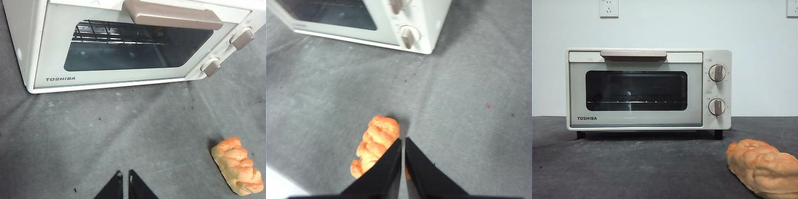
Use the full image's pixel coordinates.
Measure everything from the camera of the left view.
Advance the TCP 0.1 metres along its approach direction: would it remain short of the bread near (x=237, y=165)?
yes
The bread near (x=237, y=165), relative to the gripper: left side or right side?
right
